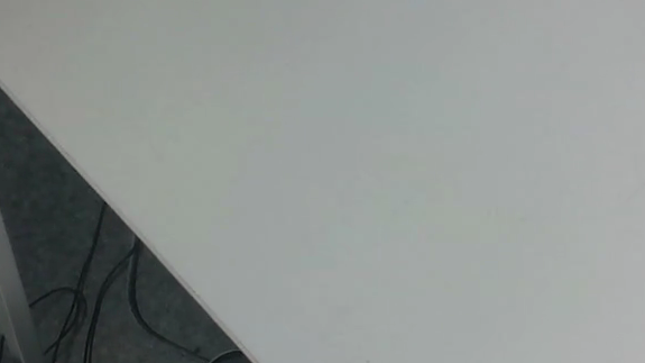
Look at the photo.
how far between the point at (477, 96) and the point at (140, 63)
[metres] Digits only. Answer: 0.156
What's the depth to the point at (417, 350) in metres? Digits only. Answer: 0.396
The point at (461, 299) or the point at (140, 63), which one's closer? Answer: point at (461, 299)
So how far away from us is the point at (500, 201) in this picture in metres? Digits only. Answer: 0.403
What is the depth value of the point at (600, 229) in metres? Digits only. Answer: 0.388
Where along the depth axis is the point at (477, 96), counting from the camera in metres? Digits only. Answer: 0.418
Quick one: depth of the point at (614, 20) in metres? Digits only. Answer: 0.409
